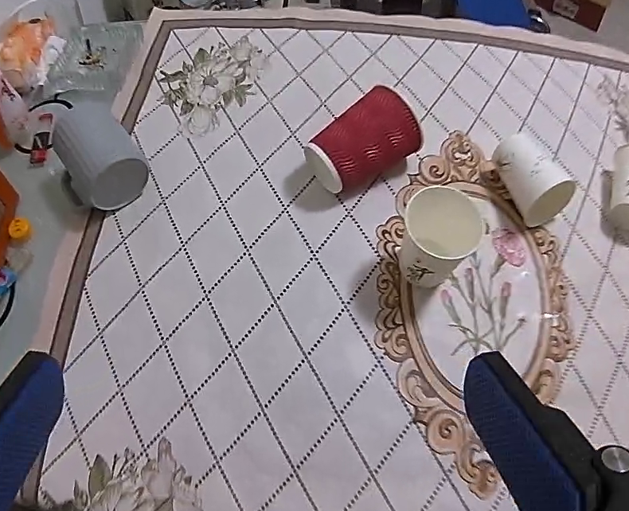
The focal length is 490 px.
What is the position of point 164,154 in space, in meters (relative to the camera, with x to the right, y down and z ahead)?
(-0.178, -0.119, 0.555)

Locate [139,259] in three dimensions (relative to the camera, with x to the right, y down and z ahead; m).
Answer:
(-0.183, 0.006, 0.491)

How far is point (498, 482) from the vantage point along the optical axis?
0.396m

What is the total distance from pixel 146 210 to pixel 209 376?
202 mm

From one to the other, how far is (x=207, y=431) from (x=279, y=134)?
347 mm

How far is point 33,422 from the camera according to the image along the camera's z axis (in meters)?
0.090

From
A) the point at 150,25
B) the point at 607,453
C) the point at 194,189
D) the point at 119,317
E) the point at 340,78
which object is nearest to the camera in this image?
the point at 607,453

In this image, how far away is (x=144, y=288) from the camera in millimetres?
477

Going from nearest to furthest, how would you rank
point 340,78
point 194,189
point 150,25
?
point 194,189 < point 340,78 < point 150,25

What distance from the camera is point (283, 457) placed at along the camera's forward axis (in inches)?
15.99

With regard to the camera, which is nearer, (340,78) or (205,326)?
(205,326)

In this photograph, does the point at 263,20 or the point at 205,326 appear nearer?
the point at 205,326

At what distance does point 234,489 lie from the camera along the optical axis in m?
0.390

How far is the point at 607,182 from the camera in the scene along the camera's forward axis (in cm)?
55.7

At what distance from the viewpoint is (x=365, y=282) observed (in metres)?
0.488

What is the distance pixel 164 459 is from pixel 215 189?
0.962ft

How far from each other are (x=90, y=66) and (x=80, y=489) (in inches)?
21.70

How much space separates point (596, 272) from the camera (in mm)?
497

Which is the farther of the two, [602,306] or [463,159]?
[463,159]

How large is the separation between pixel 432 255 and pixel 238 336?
0.195 m

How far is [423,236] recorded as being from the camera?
1.451 ft

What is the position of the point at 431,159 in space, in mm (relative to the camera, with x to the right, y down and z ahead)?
(140, -111, 562)

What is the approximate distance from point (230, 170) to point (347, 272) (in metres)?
0.180
